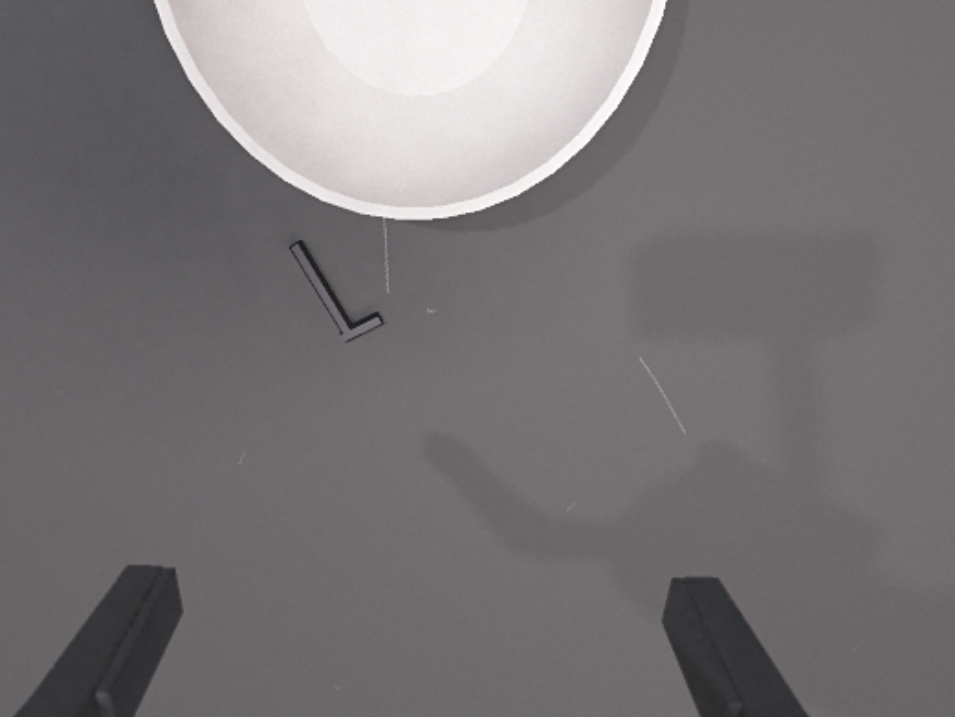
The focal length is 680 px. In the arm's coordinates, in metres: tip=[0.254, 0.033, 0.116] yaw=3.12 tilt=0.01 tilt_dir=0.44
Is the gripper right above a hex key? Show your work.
Hex key: at (330, 299)
Where the gripper would land: (435, 343)
Offset right in the picture ≈ -0.034 m
Offset up in the picture ≈ 0.015 m
Picture right, in the arm's axes = (cos(yaw), sin(yaw)) = (cos(3.12), sin(3.12)) = (-1.000, 0.022)
Picture up, in the arm's axes = (-sin(yaw), cos(yaw)) = (-0.022, -1.000)
Move = offset right * picture right + offset up * picture up = -0.034 * (-1.000, 0.022) + 0.015 * (-0.022, -1.000) = (0.034, -0.016) m
New position = tip + move = (0.254, 0.033) + (0.034, -0.016) = (0.288, 0.017) m
Length of the move = sqrt(0.034^2 + (-0.016)^2) = 0.038 m
Lined up (within 0.02 m)? 0.038 >= 0.02, so no
